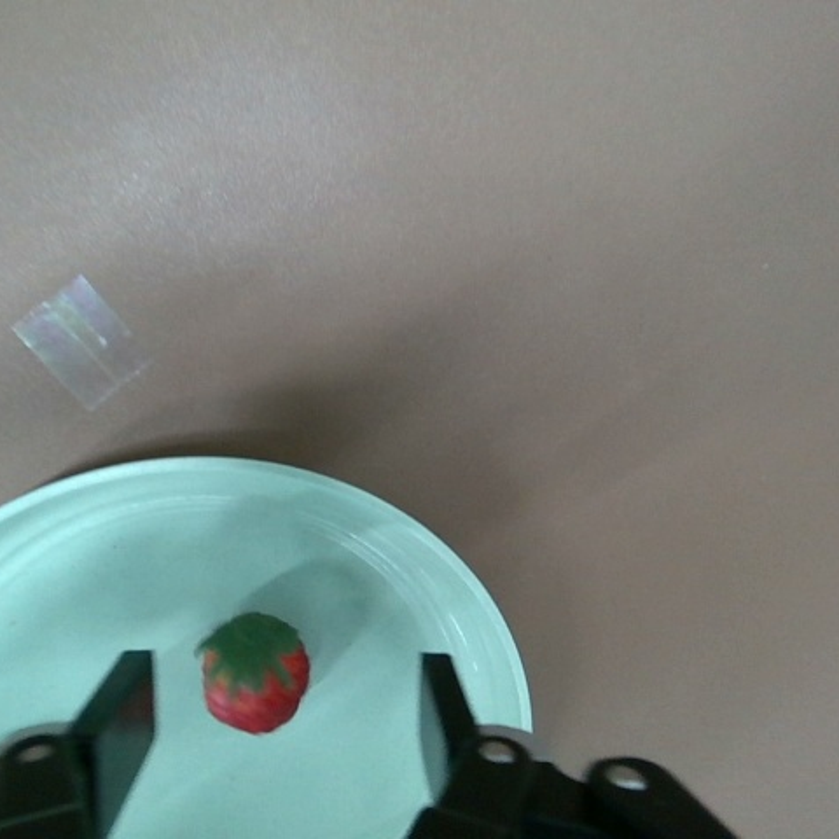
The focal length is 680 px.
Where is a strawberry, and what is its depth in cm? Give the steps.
Pixel: (256, 659)
Endpoints: (247, 615), (264, 731)
Size in the image = sqrt((264 - 247)^2 + (731 - 615)^2) = 117 px
Physical size ≈ 3.2 cm
Depth = focal length * physical size / size in the image = 680 * 3.2 / 117 = 18.6 cm
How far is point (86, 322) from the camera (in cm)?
18.3
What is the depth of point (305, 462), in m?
0.201
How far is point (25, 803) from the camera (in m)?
0.095
